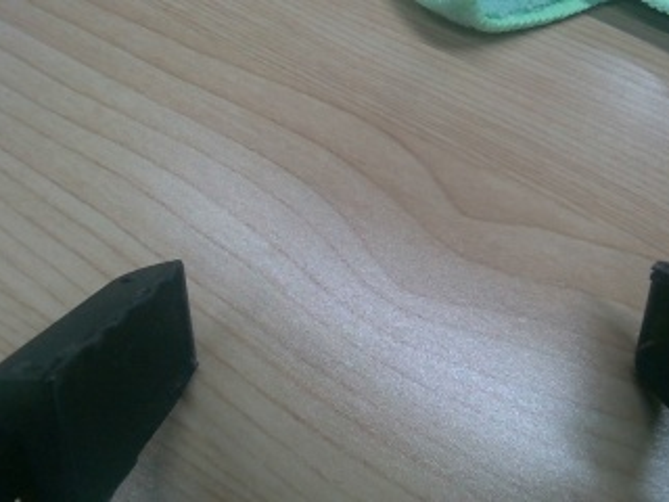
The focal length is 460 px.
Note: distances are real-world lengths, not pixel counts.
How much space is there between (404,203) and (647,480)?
0.255 ft

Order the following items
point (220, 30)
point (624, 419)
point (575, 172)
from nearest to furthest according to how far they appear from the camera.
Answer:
point (624, 419) → point (575, 172) → point (220, 30)

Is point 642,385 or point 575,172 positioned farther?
point 575,172

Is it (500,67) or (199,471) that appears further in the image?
(500,67)

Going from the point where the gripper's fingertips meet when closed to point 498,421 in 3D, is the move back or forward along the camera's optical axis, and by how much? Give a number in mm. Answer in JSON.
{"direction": "back", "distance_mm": 21}

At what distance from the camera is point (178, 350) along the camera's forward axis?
0.081 m

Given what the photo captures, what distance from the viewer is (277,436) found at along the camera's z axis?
9.3cm

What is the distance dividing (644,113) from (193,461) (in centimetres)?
14.3

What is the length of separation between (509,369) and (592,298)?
0.088ft

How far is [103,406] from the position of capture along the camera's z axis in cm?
6.4

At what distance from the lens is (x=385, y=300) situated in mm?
103

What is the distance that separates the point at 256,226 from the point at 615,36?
4.90 inches

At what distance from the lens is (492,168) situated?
0.381 ft

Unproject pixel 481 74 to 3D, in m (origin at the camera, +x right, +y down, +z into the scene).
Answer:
(0.044, -0.052, 0.131)

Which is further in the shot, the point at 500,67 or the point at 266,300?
the point at 500,67

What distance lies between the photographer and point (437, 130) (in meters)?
0.123

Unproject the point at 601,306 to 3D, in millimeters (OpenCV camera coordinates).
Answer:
(61, 13, 99)

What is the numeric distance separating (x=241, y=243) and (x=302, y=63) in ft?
0.202

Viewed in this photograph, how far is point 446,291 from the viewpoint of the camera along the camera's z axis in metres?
0.103

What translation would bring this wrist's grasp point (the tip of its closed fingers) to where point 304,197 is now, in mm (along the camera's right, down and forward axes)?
(-26, -20, 5)

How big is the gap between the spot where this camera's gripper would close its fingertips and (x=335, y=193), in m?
0.028

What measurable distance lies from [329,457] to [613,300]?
72 mm

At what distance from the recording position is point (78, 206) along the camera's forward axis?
4.74 inches

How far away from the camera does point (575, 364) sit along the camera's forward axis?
9.4 centimetres

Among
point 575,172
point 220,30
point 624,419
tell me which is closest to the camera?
point 624,419

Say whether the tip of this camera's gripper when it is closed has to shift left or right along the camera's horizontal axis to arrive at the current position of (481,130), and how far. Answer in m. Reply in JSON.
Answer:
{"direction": "right", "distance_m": 0.022}

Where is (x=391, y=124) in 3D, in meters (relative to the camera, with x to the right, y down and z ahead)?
(0.016, -0.035, 0.125)
